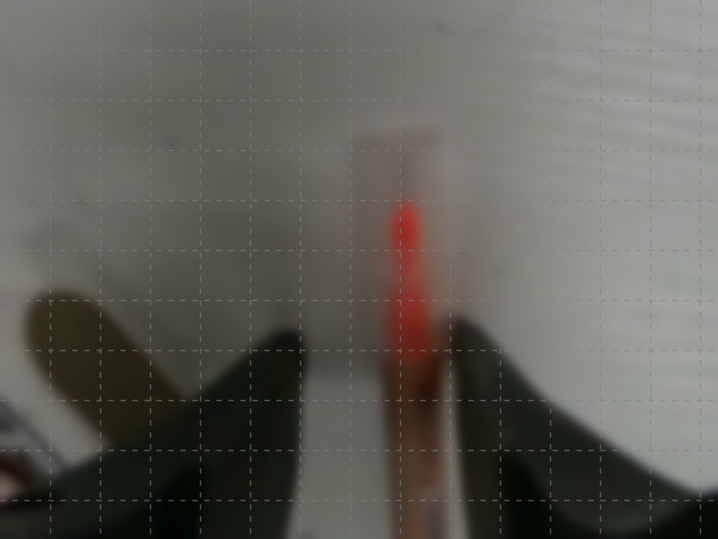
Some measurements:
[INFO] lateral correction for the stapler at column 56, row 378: left
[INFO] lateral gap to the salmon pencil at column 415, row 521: 0.7 centimeters right
